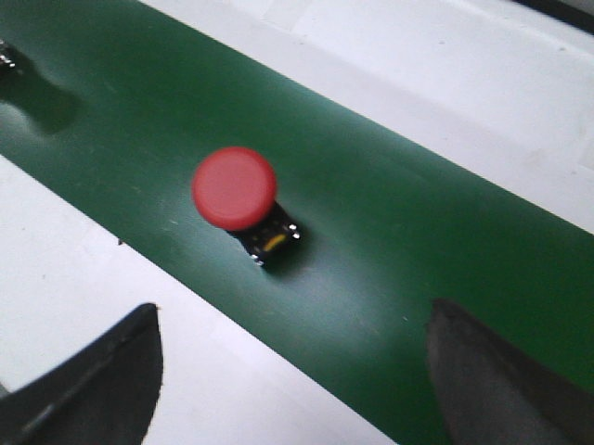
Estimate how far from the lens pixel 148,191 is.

29.1 centimeters

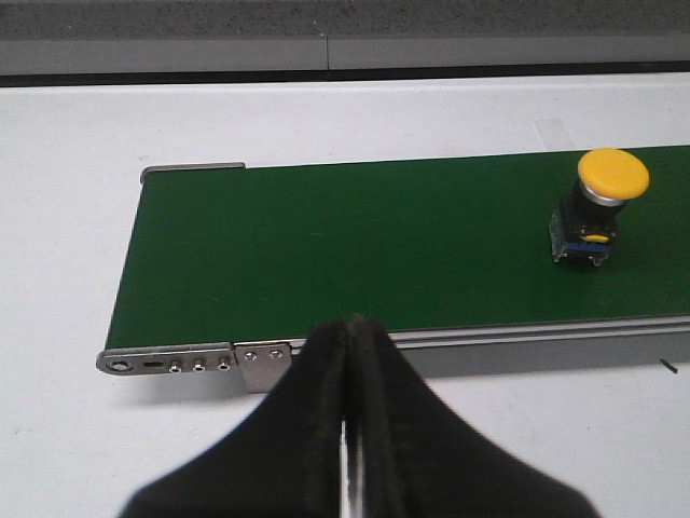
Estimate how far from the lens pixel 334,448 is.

7.7 centimeters

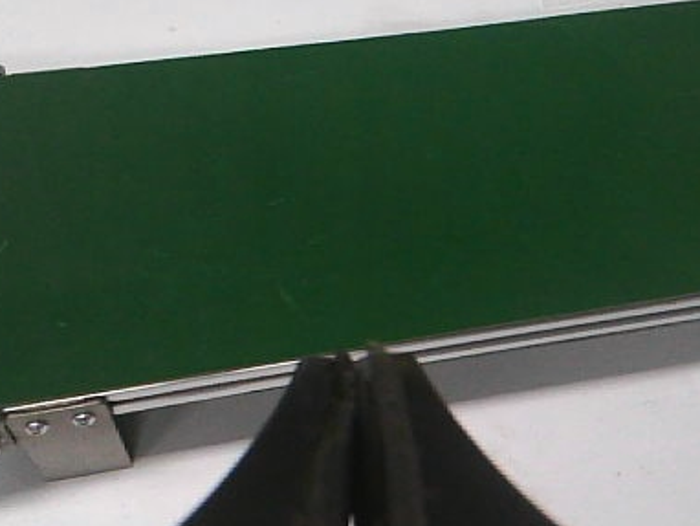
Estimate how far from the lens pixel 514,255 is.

34.7 centimeters

